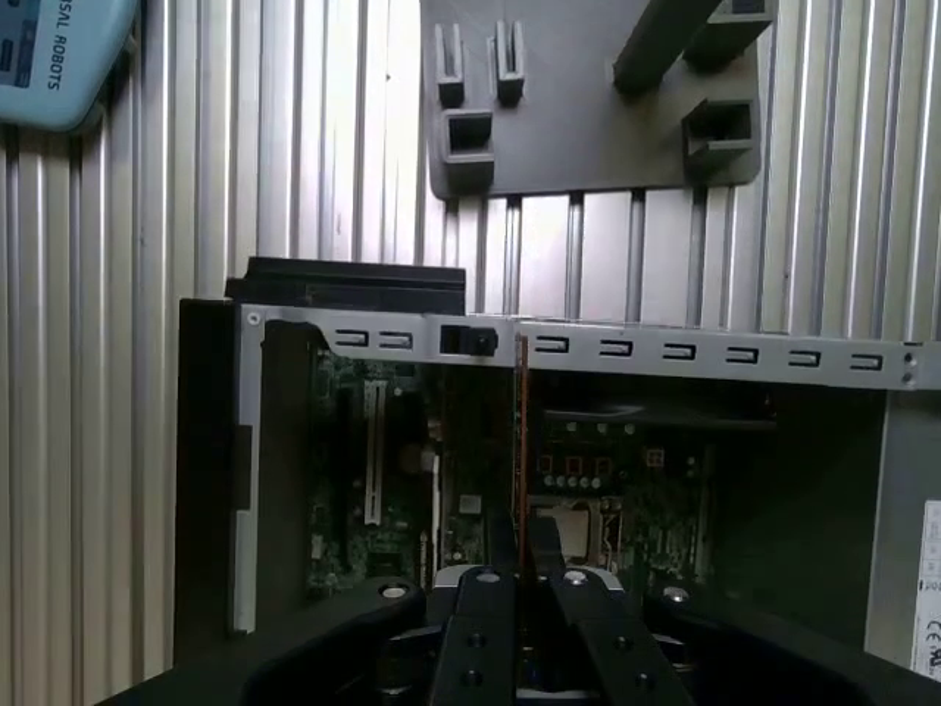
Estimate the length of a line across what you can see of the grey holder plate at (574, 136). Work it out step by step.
Actual span ≈ 20.7 cm
Opposite edges: (423, 99), (757, 92)
Span in the image = √((757 − 423)² + (99 − 92)²) = 334 px
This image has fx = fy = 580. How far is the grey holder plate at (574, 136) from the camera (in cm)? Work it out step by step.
Distance from the camera = focal length × actual span ÷ span in the image = 580 × 20.7 ÷ 334 = 35.9 cm
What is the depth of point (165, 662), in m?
0.38
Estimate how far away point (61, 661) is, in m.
0.38
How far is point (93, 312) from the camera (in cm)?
36.9
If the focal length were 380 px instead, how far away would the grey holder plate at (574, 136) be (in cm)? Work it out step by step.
Distance from the camera = focal length × actual span ÷ span in the image = 380 × 20.7 ÷ 334 = 23.6 cm
